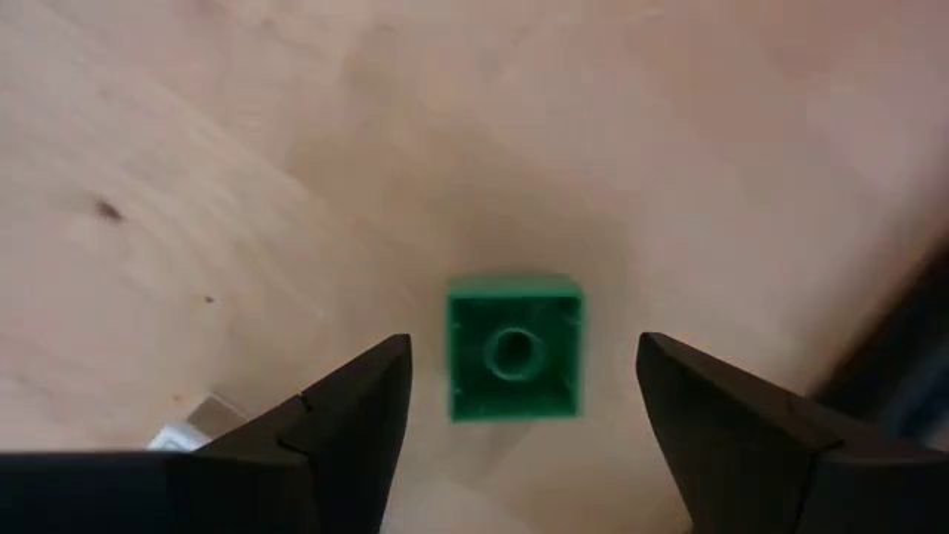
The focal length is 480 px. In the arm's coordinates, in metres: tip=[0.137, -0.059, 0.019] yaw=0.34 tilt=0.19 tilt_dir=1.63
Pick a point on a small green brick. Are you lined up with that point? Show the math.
Small green brick: at (515, 352)
Spot straight below the gripper: (516, 333)
Offset right in the picture ~ 0.000 m
Offset up in the picture ~ -0.006 m
Picture right, in the arm's axes = (cos(yaw), sin(yaw)) = (cos(0.34), sin(0.34)) = (0.943, 0.333)
Picture up, in the arm's axes = (-sin(yaw), cos(yaw)) = (-0.333, 0.943)
Move = offset right * picture right + offset up * picture up = 0.000 * (0.943, 0.333) + (-0.006) * (-0.333, 0.943) = (0.002, -0.006) m
Target = tip + move = (0.137, -0.059) + (0.002, -0.006) = (0.139, -0.065) m
Length of the move = sqrt(0.002**2 + (-0.006)**2) = 0.006 m
Lined up (within 0.02 m)? 0.006 < 0.02, so yes
